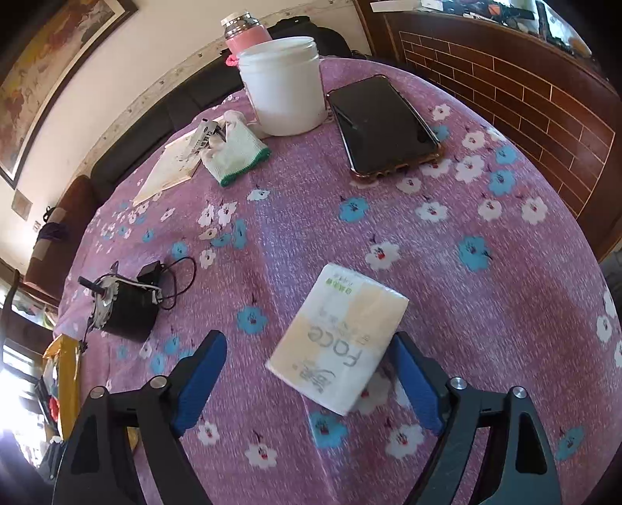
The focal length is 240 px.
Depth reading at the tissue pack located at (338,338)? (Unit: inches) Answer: 4.2in
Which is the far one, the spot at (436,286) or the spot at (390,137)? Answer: the spot at (390,137)
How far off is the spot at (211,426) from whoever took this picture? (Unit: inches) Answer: 5.0in
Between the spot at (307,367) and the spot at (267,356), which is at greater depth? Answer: the spot at (267,356)
